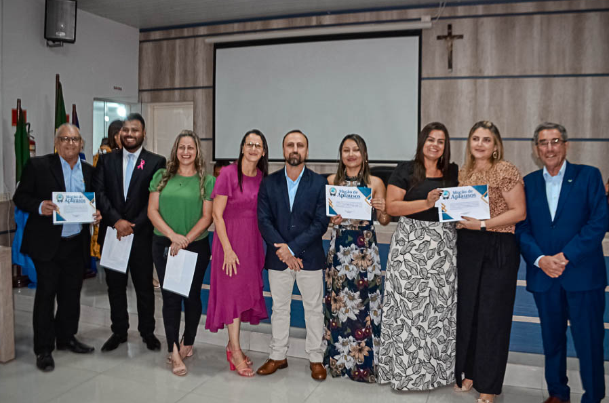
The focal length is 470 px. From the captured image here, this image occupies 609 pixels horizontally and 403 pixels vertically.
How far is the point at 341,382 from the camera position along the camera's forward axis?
307 centimetres

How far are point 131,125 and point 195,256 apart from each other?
3.58 ft

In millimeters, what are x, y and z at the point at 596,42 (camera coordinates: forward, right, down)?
(5571, 3522, -1919)

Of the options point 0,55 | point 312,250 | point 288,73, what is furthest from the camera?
point 288,73

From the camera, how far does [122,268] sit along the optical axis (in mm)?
3458

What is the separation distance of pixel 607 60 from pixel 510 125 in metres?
1.30

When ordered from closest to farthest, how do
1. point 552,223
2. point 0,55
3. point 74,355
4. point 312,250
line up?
1. point 552,223
2. point 312,250
3. point 74,355
4. point 0,55

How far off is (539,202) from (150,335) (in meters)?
2.92

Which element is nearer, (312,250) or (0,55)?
(312,250)

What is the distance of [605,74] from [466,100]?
1624 mm

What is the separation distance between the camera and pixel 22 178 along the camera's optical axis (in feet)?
11.0

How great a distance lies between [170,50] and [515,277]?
6.67m

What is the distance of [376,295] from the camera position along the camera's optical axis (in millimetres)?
2981

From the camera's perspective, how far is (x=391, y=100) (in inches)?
252

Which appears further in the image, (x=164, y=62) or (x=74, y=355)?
(x=164, y=62)

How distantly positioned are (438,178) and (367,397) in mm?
1398

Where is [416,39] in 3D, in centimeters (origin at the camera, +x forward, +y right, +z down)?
(623, 149, -217)

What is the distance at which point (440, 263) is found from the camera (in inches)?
108

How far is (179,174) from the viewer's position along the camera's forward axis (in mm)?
3256

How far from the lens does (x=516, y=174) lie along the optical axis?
8.48 ft

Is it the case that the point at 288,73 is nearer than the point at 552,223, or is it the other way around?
the point at 552,223

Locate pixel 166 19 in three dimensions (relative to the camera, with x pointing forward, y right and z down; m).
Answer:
(7.23, -2.10, -2.78)

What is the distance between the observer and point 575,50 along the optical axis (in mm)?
5656
